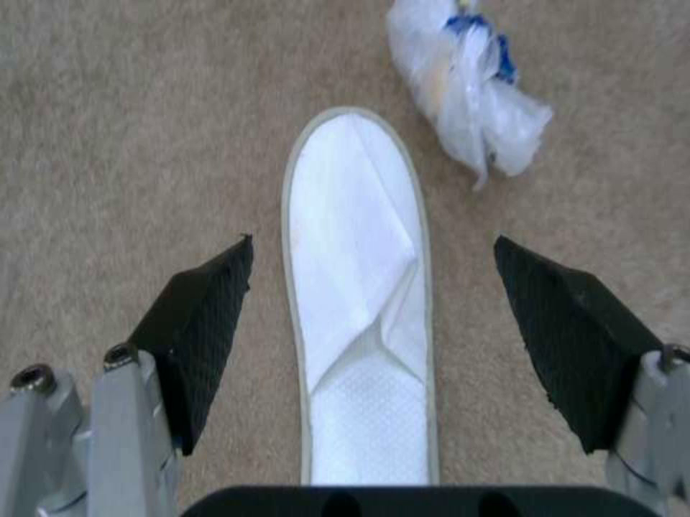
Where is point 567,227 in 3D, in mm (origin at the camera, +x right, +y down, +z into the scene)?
(187, -20, 289)

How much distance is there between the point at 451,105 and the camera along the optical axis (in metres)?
0.265

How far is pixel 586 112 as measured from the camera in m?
0.318

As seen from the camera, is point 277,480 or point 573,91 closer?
point 277,480

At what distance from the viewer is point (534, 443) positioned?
248mm

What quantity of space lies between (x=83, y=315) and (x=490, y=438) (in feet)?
0.993

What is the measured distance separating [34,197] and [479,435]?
0.369 m

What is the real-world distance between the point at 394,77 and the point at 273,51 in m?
0.114

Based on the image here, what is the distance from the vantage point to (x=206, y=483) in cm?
22.9

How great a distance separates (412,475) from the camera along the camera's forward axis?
0.764 feet

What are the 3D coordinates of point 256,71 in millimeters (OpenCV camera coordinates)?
(-80, -128, 315)

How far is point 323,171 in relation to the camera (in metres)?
0.281

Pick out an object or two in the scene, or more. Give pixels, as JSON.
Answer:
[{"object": "white slipper", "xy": [360, 287]}]

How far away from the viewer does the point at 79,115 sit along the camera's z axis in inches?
11.67

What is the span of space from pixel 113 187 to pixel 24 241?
6.8 centimetres

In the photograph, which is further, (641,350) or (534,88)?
(534,88)

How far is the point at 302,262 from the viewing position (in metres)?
0.269

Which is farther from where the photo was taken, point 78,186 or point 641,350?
point 78,186
